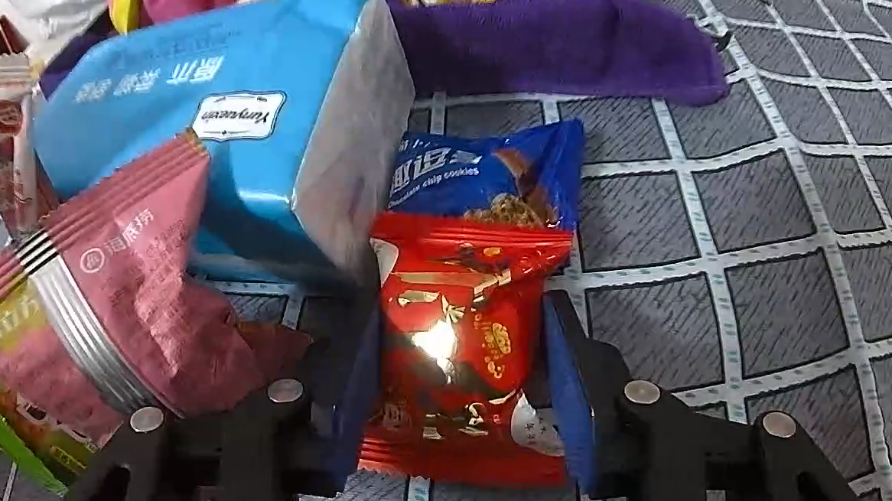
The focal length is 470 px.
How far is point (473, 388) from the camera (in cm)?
9.3
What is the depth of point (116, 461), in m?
0.050
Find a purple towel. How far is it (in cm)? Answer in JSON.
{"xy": [531, 43], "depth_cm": 16.0}
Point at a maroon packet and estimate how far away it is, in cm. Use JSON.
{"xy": [96, 297], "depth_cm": 6.9}
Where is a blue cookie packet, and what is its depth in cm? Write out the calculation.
Pixel: (493, 170)
Endpoints: (397, 156), (580, 175)
Size in pixels = sqrt((580 - 397)^2 + (175 - 156)^2) = 184 px
Actual size ≈ 5.9 cm
Distance = focal length * actual size / size in pixels = 470 * 5.9 / 184 = 15.1 cm
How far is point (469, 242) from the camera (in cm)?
11.5
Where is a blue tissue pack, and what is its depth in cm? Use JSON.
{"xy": [241, 120], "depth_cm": 10.7}
